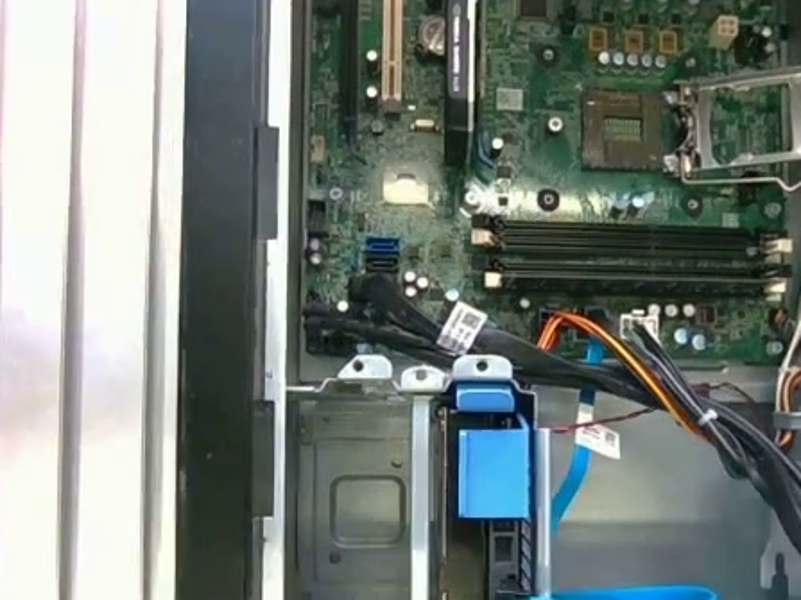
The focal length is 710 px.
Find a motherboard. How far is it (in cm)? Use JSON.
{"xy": [547, 128], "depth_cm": 36.0}
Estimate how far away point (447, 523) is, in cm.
21.3
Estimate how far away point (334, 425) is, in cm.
35.8
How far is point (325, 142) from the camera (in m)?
0.348
